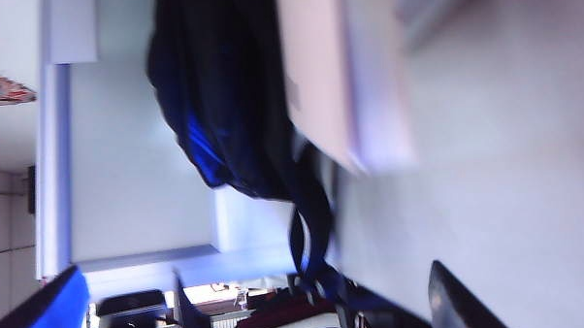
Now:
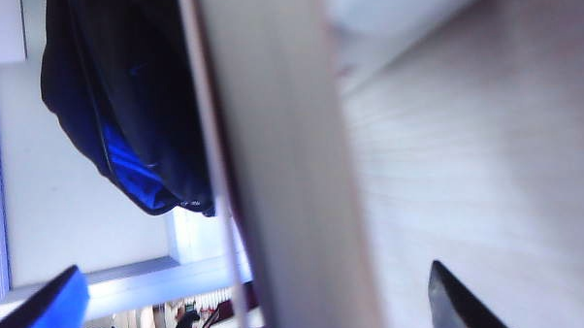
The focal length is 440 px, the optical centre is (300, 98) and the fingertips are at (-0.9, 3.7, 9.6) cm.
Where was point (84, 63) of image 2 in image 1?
[183, 45]
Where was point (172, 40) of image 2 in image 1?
[253, 28]
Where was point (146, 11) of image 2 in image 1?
[237, 4]
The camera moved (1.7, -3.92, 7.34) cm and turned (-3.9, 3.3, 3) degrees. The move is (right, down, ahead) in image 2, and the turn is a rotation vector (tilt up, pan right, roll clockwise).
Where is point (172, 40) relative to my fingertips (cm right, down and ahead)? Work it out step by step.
In image 1: (253, 28)
Lens distortion: small
Without the rotation = (253, 28) rotated by (3.9, -3.3, -3) degrees = (222, 0)
Disparity in x = 222 − 172 = 50 px
Pixels from centre = 222 − 300 = -78 px
Depth = (focal length × move right − pixels from centre × move ahead) ÷ disparity = (440 × 1.7 − (-78) × 7.34) ÷ 50 = (748 − (-572.52)) ÷ 50 = 1320.52 ÷ 50 = 26.4 cm
Right of the camera = (x − centre x) × depth ÷ focal length = (172 − 300) × 26.4 ÷ 440 = -7.7 cm
Down from the camera = (y − centre y) × depth ÷ focal length = (40 − 98) × 26.4 ÷ 440 = -3.5 cm
Offset = (right, down, depth) − fingertips = (-7.7, -3.5, 26.4) − (-0.9, 3.7, 9.6) = (-6.8, -7.2, 16.8) cm
Is that point where the fingertips would close? no
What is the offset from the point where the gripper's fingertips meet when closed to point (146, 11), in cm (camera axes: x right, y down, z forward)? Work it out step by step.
In image 1: (237, 4)
Lens distortion: small
Without the rotation = (237, 4) rotated by (3.9, -3.3, -3) degrees = (204, -25)
Disparity in x = 204 − 146 = 58 px
Pixels from centre = 204 − 300 = -96 px
Depth = (focal length × move right − pixels from centre × move ahead) ÷ disparity = (440 × 1.7 − (-96) × 7.34) ÷ 58 = (748 − (-704.64)) ÷ 58 = 1452.64 ÷ 58 = 25.0 cm
Right of the camera = (x − centre x) × depth ÷ focal length = (146 − 300) × 25.0 ÷ 440 = -8.8 cm
Down from the camera = (y − centre y) × depth ÷ focal length = (11 − 98) × 25.0 ÷ 440 = -4.9 cm
Offset = (right, down, depth) − fingertips = (-8.8, -4.9, 25.0) − (-0.9, 3.7, 9.6) = (-7.9, -8.6, 15.4) cm
Is that point where the fingertips would close? no
